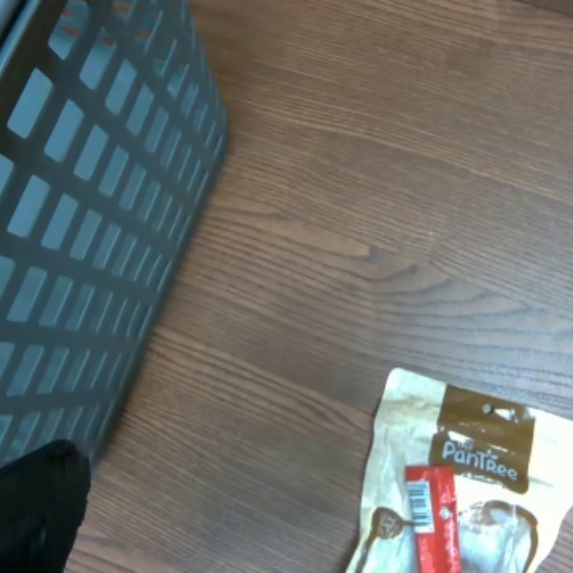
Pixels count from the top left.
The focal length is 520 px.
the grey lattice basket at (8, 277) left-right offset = Left 5.7 inches.
